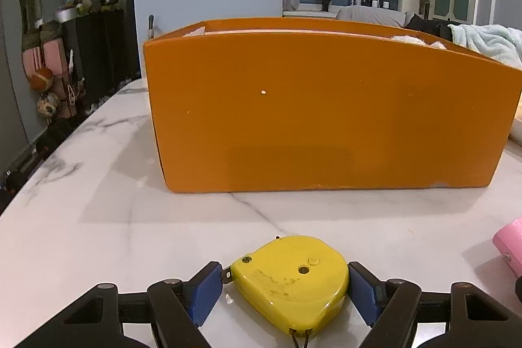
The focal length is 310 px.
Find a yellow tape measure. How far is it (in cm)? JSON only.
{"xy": [292, 281], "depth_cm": 12.3}
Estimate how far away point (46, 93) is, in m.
1.66
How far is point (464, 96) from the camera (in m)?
0.17
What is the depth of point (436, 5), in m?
1.31
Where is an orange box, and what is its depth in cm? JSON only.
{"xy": [327, 111], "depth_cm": 17.4}
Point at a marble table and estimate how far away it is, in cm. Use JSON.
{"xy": [83, 216], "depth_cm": 18.4}
